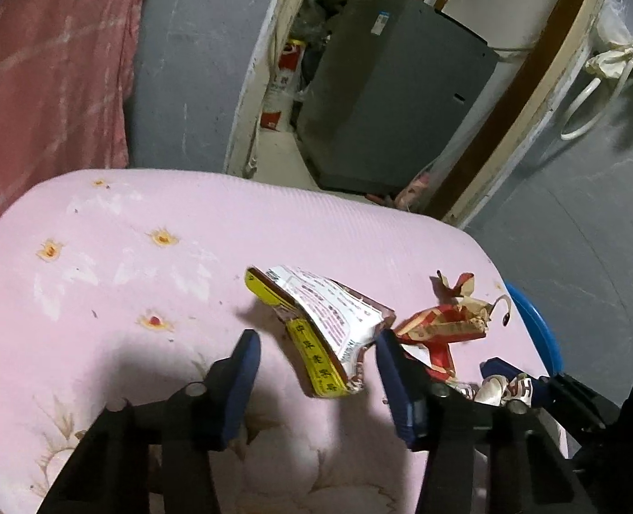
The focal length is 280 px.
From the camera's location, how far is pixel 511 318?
0.652 feet

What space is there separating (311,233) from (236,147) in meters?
0.430

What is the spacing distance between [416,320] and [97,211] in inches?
7.60

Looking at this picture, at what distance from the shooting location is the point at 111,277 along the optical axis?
0.347 feet

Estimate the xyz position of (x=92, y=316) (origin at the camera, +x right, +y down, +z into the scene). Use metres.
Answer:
(-0.099, 0.026, 0.091)

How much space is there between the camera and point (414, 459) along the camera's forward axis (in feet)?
0.337

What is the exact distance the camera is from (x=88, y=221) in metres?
0.114

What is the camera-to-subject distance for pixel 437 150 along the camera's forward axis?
1.035m

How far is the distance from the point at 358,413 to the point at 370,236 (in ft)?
0.421

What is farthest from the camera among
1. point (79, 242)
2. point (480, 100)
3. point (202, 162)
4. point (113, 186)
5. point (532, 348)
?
point (480, 100)

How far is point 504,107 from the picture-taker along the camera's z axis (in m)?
0.617

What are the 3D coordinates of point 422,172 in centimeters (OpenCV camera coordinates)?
(45.2, -36.3, 108.4)

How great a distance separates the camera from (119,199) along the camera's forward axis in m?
0.132

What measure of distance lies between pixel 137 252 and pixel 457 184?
934mm

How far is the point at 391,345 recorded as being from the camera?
0.334 ft

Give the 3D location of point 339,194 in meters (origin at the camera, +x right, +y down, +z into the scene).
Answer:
(0.095, -0.264, 1.150)

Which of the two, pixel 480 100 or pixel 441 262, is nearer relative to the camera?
pixel 441 262

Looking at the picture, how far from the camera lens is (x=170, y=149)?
1.562 ft

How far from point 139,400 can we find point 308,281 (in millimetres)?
93

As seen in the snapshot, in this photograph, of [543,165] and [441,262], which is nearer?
[441,262]

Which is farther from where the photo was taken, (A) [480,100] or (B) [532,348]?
(A) [480,100]

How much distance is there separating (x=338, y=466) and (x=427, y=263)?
162mm

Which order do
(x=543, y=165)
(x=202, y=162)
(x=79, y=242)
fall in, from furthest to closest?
(x=543, y=165), (x=202, y=162), (x=79, y=242)
